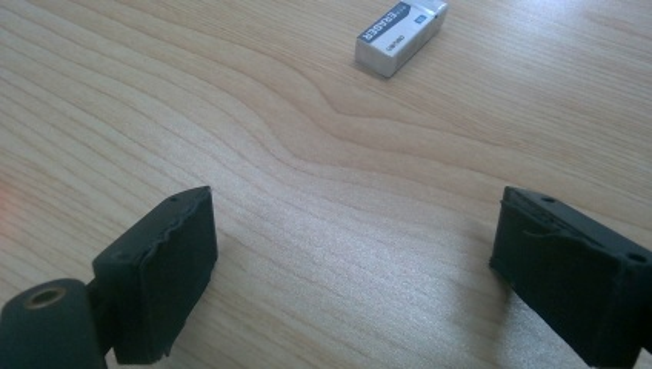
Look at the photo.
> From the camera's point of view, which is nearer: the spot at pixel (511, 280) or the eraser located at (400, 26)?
the spot at pixel (511, 280)
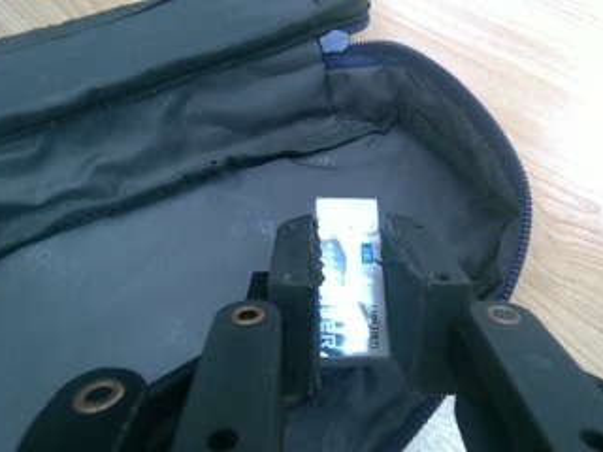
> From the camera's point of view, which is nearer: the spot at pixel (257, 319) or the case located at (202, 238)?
the spot at pixel (257, 319)
